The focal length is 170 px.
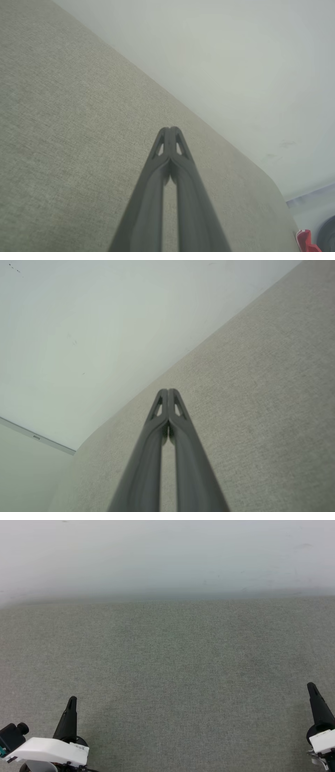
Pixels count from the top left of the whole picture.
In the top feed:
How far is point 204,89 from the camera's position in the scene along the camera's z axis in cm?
62.5

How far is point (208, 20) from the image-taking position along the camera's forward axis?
486 millimetres

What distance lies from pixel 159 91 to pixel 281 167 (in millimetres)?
836

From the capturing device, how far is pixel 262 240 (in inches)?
12.93

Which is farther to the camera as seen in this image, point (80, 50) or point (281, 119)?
point (281, 119)

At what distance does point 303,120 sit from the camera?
68.5cm

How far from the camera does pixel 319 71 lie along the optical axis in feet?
1.817

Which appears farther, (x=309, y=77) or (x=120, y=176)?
(x=309, y=77)

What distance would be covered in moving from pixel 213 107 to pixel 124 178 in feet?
1.754

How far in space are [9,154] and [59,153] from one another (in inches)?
1.51

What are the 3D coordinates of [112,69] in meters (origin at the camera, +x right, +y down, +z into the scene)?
(-0.102, -0.106, 0.324)

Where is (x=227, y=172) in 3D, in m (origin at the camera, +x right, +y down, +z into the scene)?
(0.135, 0.105, 0.388)

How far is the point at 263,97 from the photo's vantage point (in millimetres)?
630

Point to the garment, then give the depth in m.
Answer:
(306, 242), 0.444 m

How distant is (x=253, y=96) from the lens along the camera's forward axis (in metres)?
0.631

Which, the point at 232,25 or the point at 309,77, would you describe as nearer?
the point at 232,25

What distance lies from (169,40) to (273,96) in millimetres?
433

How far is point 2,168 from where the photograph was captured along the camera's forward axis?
0.141 m
